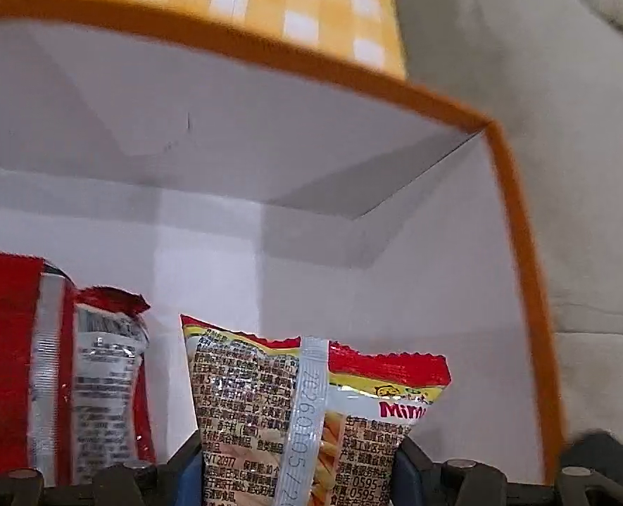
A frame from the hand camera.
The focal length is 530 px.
Operator: Depth of the point at (583, 338) from the viewer (cm)? Answer in a sentence.
Robot: The point at (583, 338) is at a depth of 42.1 centimetres.
Operator: what depth is the point at (511, 119) at
(in cm) Answer in a sentence.
Robot: The z-distance from the camera to the point at (511, 119) is 51.5 centimetres.
Operator: In three-dimensional space, how far apart are the point at (583, 338) and the point at (51, 457) (cm)? Answer in a sentence.
Robot: The point at (51, 457) lies at a distance from the point at (583, 338) of about 42.6 centimetres.
